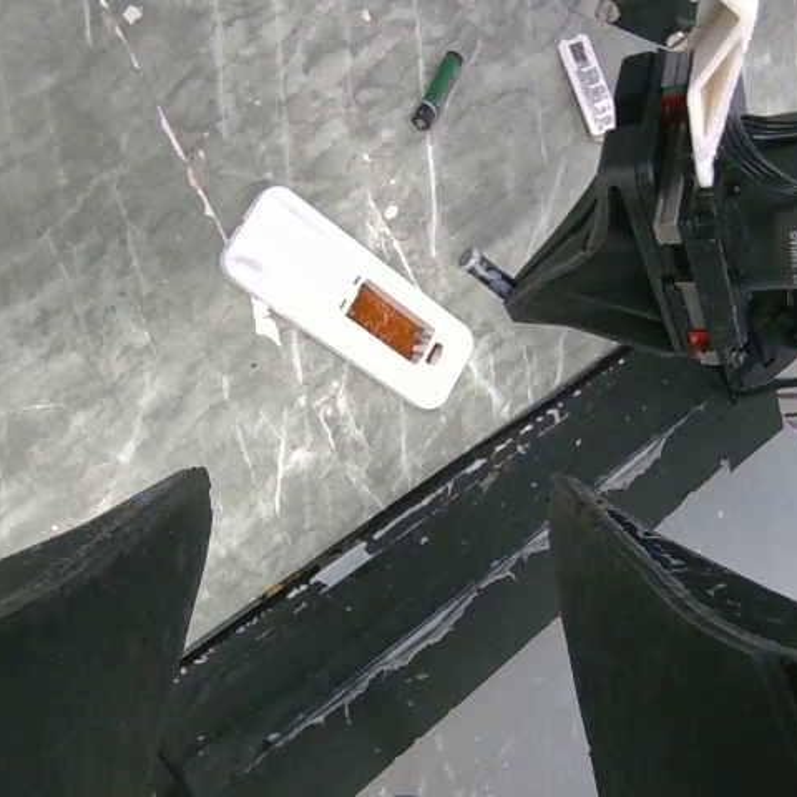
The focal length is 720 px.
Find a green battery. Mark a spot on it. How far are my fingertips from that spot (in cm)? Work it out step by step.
Where the fingertips would meet: pixel (377, 487), depth ≈ 14.9 cm
Green battery: pixel (435, 98), depth ≈ 36.1 cm
Ahead = object depth - fingertip depth = 36.1 - 14.9 = 21.2 cm
Right of the fingertips ≈ 2.1 cm
Down from the fingertips ≈ -17.1 cm
Total distance = sqrt(ahead^2 + right^2 + down^2) = sqrt(21.2^2 + 2.1^2 + (-17.1)^2) = 27.3 cm
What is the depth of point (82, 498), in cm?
30.4
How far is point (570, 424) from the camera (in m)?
0.433
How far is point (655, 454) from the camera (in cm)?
46.5
